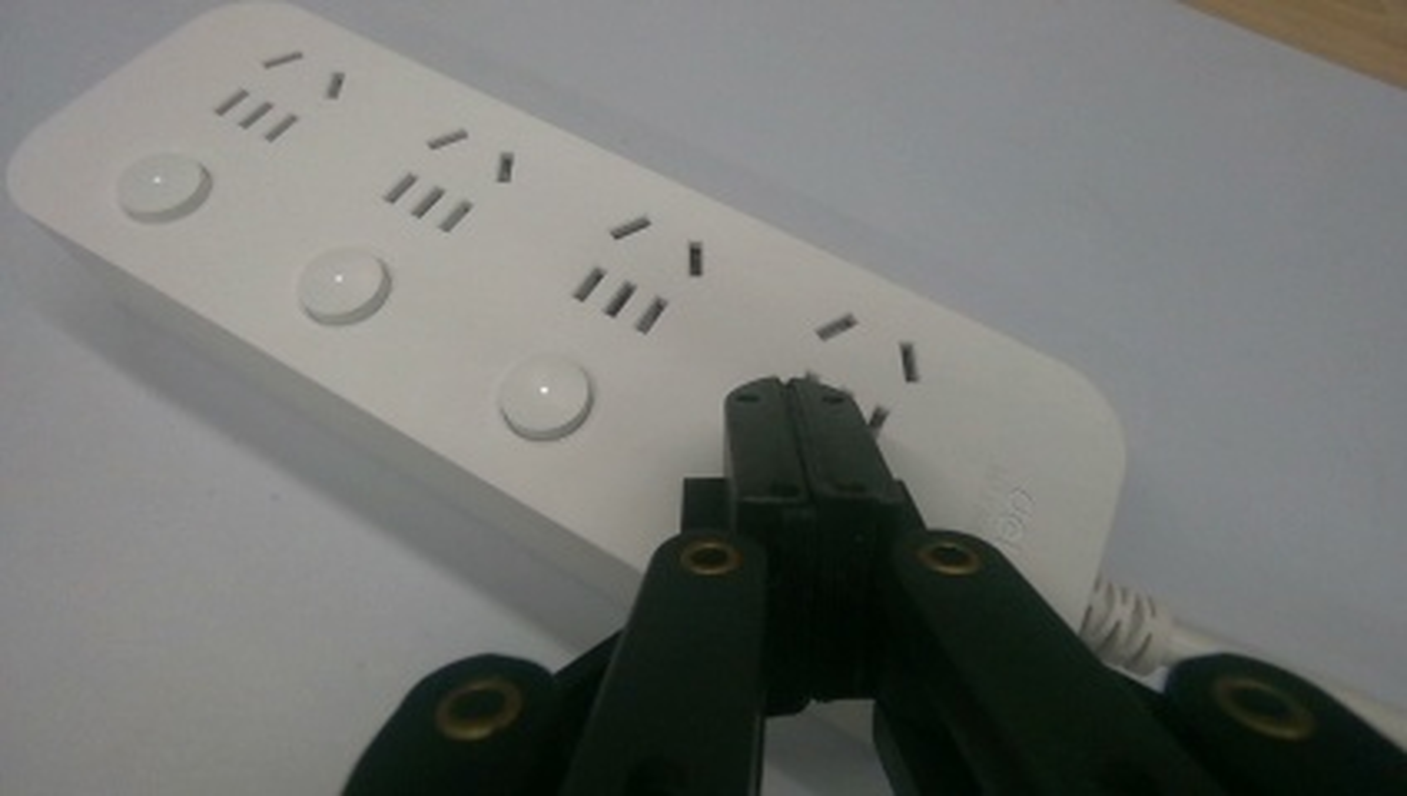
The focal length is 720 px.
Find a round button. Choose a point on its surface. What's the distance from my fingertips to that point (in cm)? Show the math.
Where the fingertips would meet: at (759, 439), depth ≈ 11.2 cm
Round button: at (545, 393), depth ≈ 11.5 cm
Ahead = object depth - fingertip depth = 11.5 - 11.2 = 0.3 cm
Right of the fingertips ≈ -3.4 cm
Down from the fingertips ≈ -0.7 cm
Total distance = √(ahead² + right² + down²) = √(0.3² + (-3.4)² + (-0.7)²) = 3.5 cm
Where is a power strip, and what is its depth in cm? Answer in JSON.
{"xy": [499, 300], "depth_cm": 12.4}
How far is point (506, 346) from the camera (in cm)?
12.0
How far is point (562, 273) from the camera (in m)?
0.13
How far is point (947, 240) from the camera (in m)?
0.18
